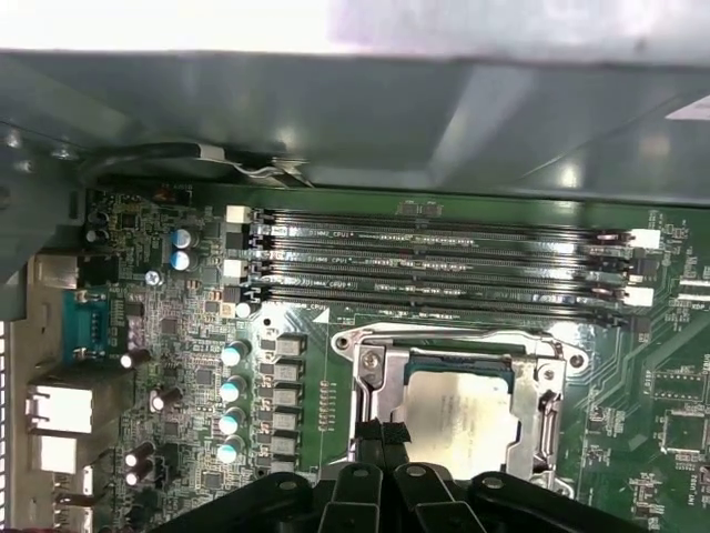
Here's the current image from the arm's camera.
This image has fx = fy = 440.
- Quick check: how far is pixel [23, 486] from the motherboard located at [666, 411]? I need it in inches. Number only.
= 10.0
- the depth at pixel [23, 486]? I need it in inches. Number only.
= 6.6
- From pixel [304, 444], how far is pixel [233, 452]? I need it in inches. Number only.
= 1.2
